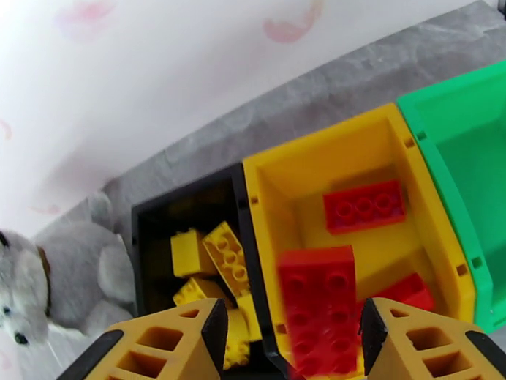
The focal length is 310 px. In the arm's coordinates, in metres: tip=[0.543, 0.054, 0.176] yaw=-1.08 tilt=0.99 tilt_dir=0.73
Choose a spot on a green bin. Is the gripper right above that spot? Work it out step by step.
Green bin: at (503, 176)
Where the gripper would land: (361, 306)
Offset right in the image ≈ 0.142 m
Offset up in the image ≈ 0.091 m
Image right, in the arm's axes = (cos(yaw), sin(yaw)) = (cos(-1.08), sin(-1.08)) = (0.471, -0.882)
Image up, in the arm's axes = (-sin(yaw), cos(yaw)) = (0.882, 0.471)
Move = offset right * image right + offset up * image up = 0.142 * (0.471, -0.882) + 0.091 * (0.882, 0.471) = (0.147, -0.082) m
New position = tip + move = (0.543, 0.054) + (0.147, -0.082) = (0.690, -0.028) m
Distance to move = sqrt(0.147^2 + (-0.082)^2) = 0.168 m
Lined up (within 0.02 m)? 0.168 >= 0.02, so no
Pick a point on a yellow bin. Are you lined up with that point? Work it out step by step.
Yellow bin: at (320, 162)
Where the gripper would land: (361, 306)
Offset right in the image ≈ -0.018 m
Offset up in the image ≈ 0.109 m
Image right, in the arm's axes = (cos(yaw), sin(yaw)) = (cos(-1.08), sin(-1.08)) = (0.471, -0.882)
Image up, in the arm's axes = (-sin(yaw), cos(yaw)) = (0.882, 0.471)
Move = offset right * image right + offset up * image up = -0.018 * (0.471, -0.882) + 0.109 * (0.882, 0.471) = (0.088, 0.067) m
New position = tip + move = (0.543, 0.054) + (0.088, 0.067) = (0.631, 0.121) m
Distance to move = sqrt(0.088^2 + 0.067^2) = 0.111 m
Lined up (within 0.02 m)? 0.111 >= 0.02, so no
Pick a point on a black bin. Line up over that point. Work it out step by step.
Black bin: at (148, 228)
Where the gripper would land: (361, 306)
Offset right in the image ≈ -0.171 m
Offset up in the image ≈ 0.063 m
Image right, in the arm's axes = (cos(yaw), sin(yaw)) = (cos(-1.08), sin(-1.08)) = (0.471, -0.882)
Image up, in the arm's axes = (-sin(yaw), cos(yaw)) = (0.882, 0.471)
Move = offset right * image right + offset up * image up = -0.171 * (0.471, -0.882) + 0.063 * (0.882, 0.471) = (-0.025, 0.180) m
New position = tip + move = (0.543, 0.054) + (-0.025, 0.180) = (0.518, 0.234) m
Distance to move = sqrt((-0.025)^2 + 0.180^2) = 0.182 m
Already lined up (within 0.02 m)? 0.182 >= 0.02, so no
